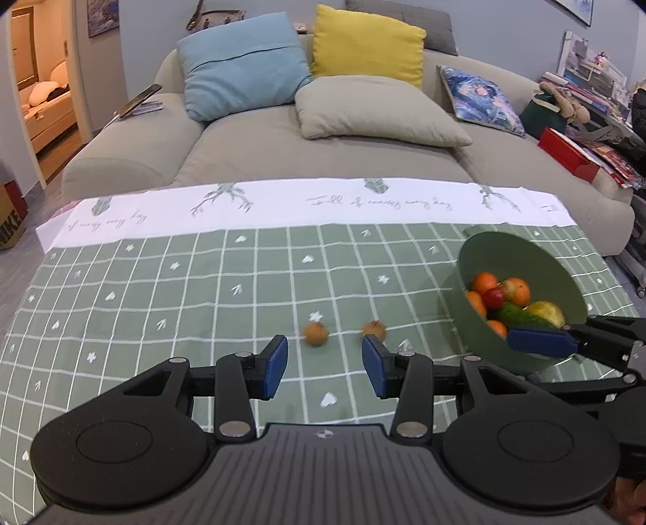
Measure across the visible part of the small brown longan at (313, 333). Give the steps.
Actual size: about 2.6 cm
Edge pixels: (304, 333), (328, 333)
Size in the image = 328 - 304 = 24 px
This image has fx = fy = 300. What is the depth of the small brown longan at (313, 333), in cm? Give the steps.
Depth = focal length * actual size / size in the image = 300 * 2.6 / 24 = 32.5 cm
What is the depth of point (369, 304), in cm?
36.2
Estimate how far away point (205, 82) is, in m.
0.781
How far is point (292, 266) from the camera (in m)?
0.402
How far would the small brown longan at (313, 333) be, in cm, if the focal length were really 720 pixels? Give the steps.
Depth = focal length * actual size / size in the image = 720 * 2.6 / 24 = 78.0 cm
